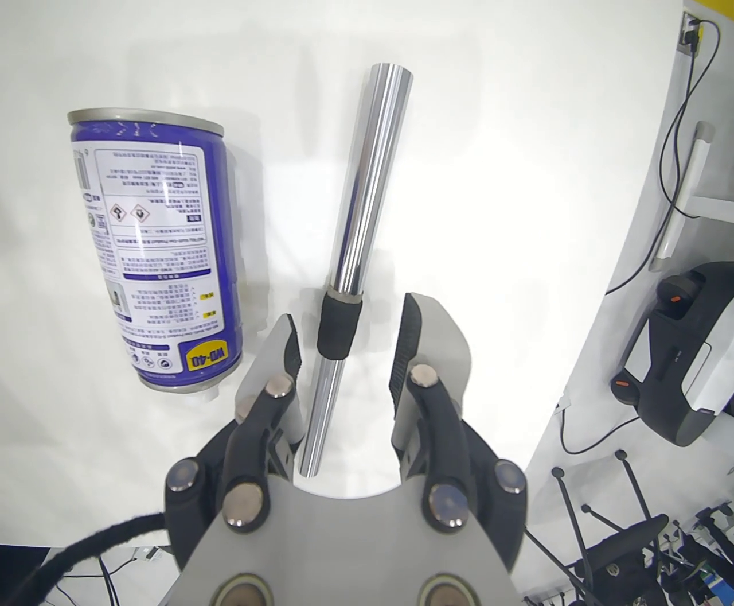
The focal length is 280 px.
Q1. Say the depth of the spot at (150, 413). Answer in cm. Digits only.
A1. 16.4

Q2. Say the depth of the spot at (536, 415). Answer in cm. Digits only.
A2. 21.7

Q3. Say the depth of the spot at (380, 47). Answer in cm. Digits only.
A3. 10.3

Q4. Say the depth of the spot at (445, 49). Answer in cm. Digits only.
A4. 10.6

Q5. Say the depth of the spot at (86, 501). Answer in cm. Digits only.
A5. 19.0

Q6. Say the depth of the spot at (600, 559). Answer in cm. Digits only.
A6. 99.4

